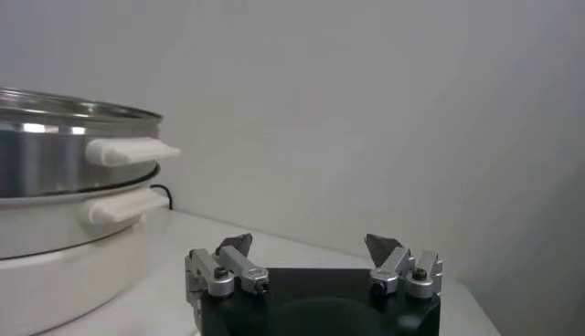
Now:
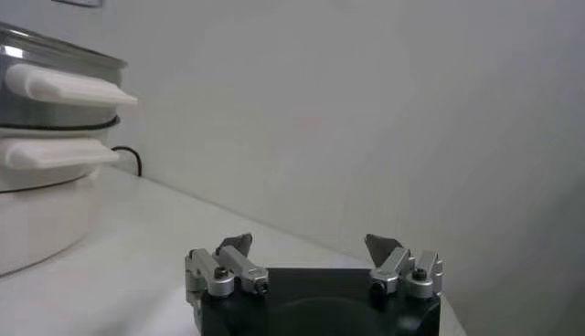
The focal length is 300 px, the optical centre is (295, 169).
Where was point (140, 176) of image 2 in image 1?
[171, 209]
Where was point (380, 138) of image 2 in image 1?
[389, 150]
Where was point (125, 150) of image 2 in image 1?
[157, 187]
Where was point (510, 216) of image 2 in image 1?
[520, 208]
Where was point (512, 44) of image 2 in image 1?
[499, 51]
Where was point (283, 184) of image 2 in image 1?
[304, 202]
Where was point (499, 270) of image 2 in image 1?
[516, 259]
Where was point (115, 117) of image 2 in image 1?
[156, 165]
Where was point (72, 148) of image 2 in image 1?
[133, 199]
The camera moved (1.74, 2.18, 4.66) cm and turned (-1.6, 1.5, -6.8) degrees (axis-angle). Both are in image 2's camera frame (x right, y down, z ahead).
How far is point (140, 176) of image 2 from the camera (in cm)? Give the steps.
Match in image 1: (171, 209)
Lens distortion: small
Without the rotation = (171, 209) rotated by (1.6, -1.5, 6.8) degrees = (159, 185)
Shift in x = 159 - 140 = 19 px
Pixels from centre = 159 - 295 = -136 px
Depth = (focal length * move right - pixels from centre * move ahead) / shift = (300 * 1.74 - (-136) * 4.66) / 19 = (522 - (-633.76)) / 19 = 1155.76 / 19 = 60.8 cm
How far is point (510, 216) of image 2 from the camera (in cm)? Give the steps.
Match in image 1: (520, 208)
Lens distortion: small
Without the rotation = (520, 208) rotated by (1.6, -1.5, 6.8) degrees = (502, 224)
Shift in x = 502 - 510 = -8 px, too small to triangulate
Estimated depth: about 48.8 cm
